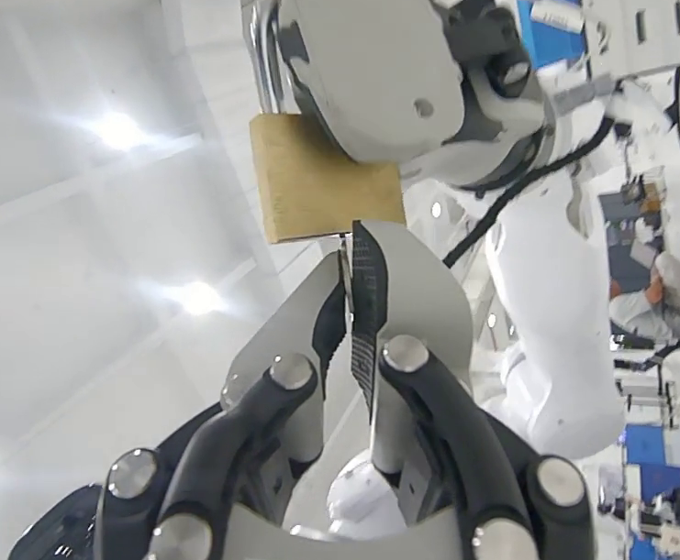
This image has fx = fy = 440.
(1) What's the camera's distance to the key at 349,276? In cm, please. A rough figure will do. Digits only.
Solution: 13
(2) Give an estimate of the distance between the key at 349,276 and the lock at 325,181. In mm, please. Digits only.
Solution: 32
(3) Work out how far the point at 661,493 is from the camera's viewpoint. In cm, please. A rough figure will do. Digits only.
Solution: 428
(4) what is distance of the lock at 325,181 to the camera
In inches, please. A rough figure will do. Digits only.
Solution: 5
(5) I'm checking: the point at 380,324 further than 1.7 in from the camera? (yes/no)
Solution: yes
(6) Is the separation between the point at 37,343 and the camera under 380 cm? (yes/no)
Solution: yes
